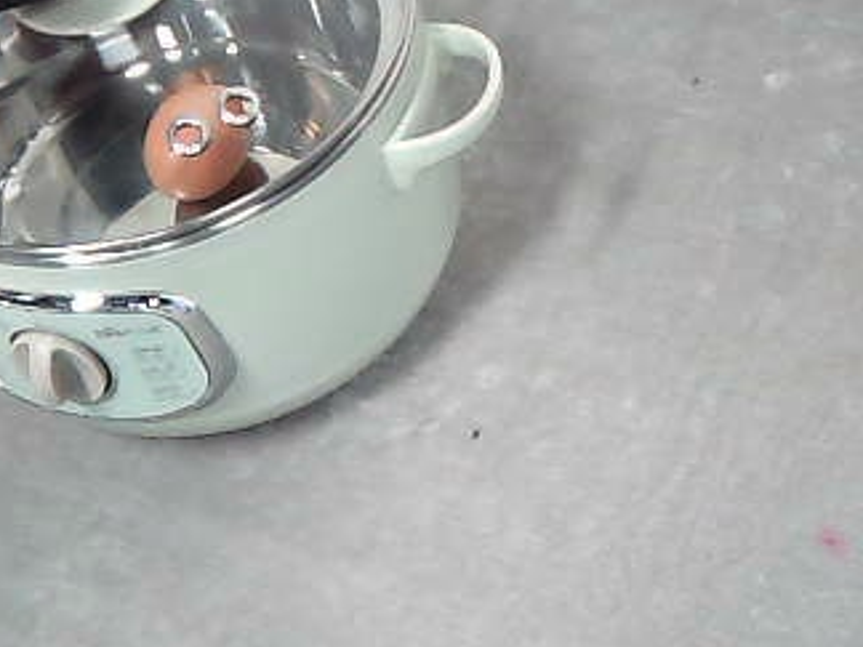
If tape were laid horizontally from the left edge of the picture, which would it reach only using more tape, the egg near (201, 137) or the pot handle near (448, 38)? The pot handle
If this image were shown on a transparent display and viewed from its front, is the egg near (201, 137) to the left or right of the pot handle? Left
